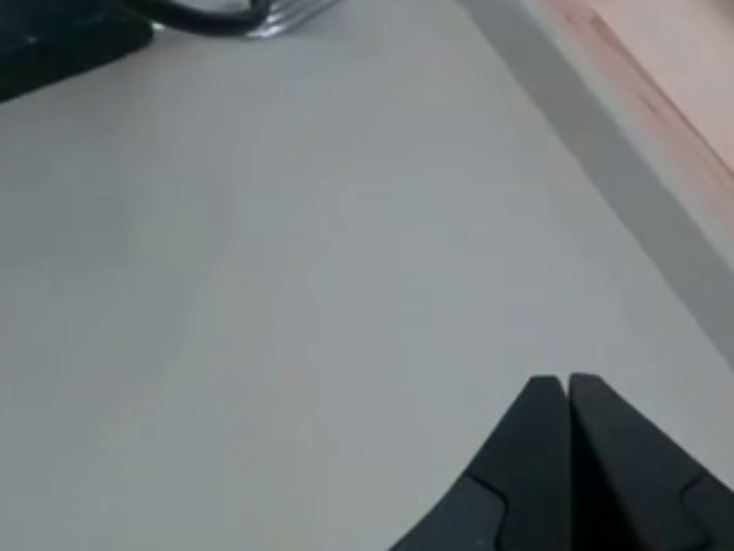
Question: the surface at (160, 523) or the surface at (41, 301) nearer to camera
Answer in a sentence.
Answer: The surface at (160, 523) is nearer.

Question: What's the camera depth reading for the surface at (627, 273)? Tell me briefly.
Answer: Close to 11 inches.

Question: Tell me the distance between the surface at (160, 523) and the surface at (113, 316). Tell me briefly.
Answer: About 3 inches, straight-line.

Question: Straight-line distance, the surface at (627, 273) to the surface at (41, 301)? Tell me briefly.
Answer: Estimated: 8 inches.

